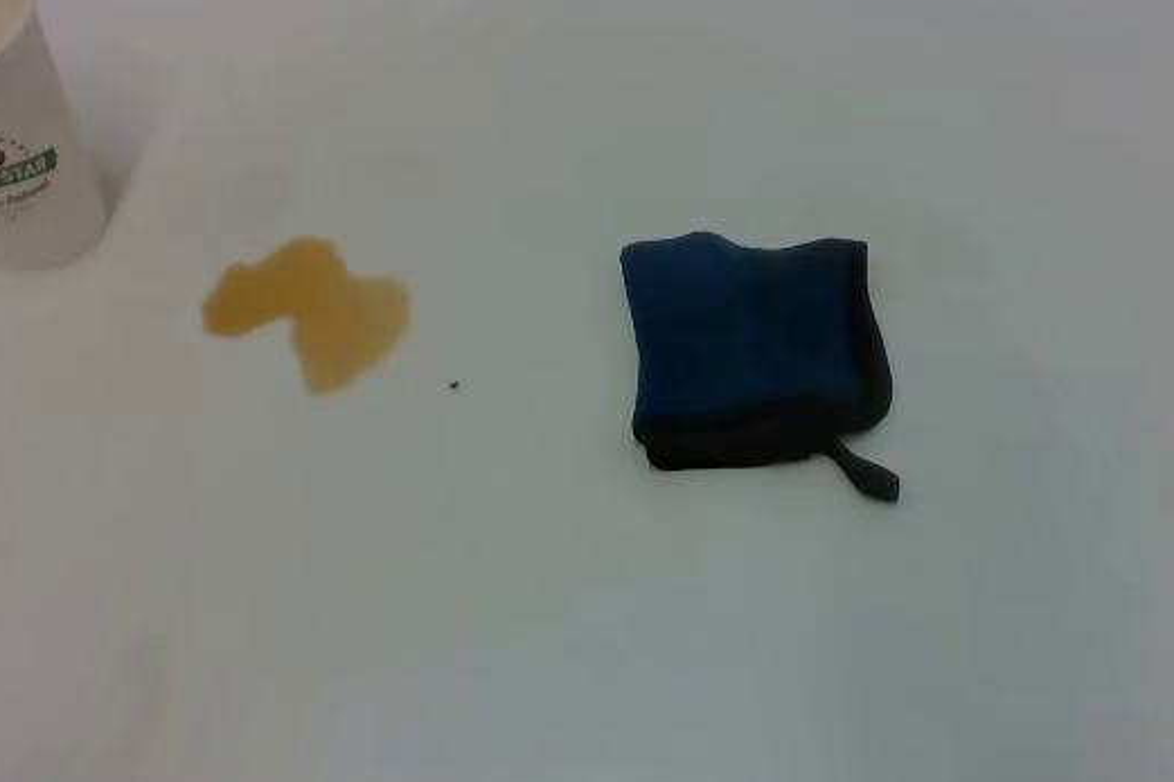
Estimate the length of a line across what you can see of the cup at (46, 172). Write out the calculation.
Physical size ≈ 10.7 cm
Edge pixels: (46, 41), (46, 267)
Size in the image = 267 - 41 = 226 px
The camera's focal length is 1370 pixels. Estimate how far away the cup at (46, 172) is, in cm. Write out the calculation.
Depth = focal length × physical size / size in the image = 1370 × 10.7 / 226 = 64.9 cm
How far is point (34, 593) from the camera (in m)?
0.552
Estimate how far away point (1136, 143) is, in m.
0.654
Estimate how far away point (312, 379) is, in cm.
60.3
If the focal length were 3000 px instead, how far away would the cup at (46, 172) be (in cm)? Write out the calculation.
Depth = focal length × physical size / size in the image = 3000 × 10.7 / 226 = 142.0 cm
